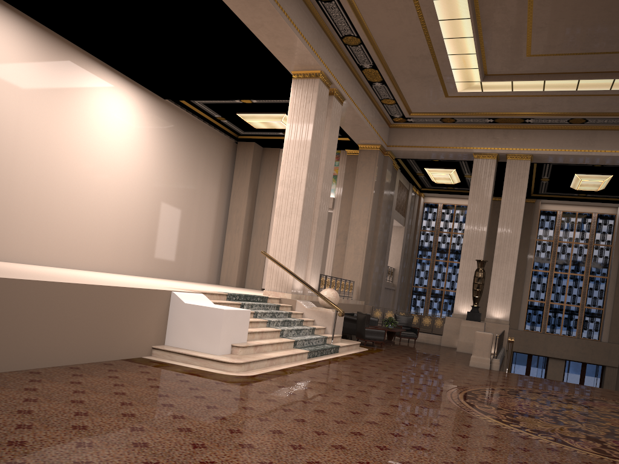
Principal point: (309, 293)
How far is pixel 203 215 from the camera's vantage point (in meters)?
18.7

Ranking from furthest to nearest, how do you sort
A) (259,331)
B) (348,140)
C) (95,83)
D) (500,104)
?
(348,140) > (500,104) > (95,83) > (259,331)

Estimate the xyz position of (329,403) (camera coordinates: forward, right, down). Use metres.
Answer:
(6.02, 0.23, 1.25)

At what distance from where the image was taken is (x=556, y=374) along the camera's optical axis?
2216 centimetres

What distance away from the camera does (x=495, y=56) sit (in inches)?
508

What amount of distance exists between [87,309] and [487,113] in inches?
550

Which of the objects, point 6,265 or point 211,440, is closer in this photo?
point 211,440

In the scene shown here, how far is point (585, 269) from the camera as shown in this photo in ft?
74.2

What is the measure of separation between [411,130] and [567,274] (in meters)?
10.2

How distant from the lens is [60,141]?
12.8 metres

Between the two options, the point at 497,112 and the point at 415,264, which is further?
the point at 415,264

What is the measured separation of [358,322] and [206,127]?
920 centimetres

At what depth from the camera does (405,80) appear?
14651 mm

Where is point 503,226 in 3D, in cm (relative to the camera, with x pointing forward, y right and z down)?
(1694, 618, -213)

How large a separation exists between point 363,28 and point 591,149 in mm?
8413

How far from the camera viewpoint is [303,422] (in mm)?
5045

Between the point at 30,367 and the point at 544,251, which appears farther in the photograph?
the point at 544,251

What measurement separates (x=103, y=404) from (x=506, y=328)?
46.7ft

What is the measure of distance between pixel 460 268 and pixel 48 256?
1211cm

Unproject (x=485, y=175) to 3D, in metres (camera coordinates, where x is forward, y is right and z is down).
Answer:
(17.21, 5.67, -3.80)

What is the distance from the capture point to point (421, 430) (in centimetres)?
533

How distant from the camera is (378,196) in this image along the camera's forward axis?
60.4 feet

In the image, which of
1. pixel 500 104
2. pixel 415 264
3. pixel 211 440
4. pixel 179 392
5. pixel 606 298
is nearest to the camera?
pixel 211 440
